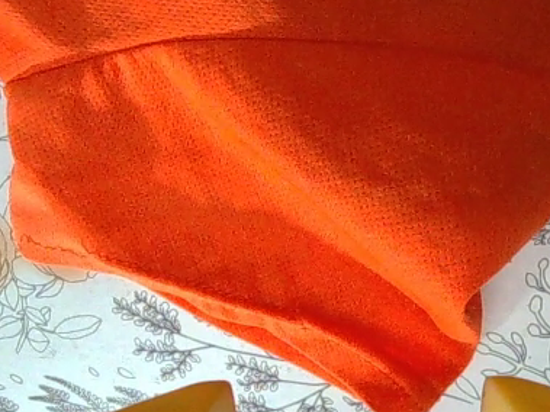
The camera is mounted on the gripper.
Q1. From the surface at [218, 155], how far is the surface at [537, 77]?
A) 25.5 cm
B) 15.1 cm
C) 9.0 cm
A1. C

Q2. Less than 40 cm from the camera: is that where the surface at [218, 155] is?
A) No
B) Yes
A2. B

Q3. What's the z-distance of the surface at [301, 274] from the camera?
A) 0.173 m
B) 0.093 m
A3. A

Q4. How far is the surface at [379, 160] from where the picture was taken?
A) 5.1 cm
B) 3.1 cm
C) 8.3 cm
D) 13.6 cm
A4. D

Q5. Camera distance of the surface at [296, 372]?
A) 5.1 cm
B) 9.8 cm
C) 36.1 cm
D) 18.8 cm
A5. D

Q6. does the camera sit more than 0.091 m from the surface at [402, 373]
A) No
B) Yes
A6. B

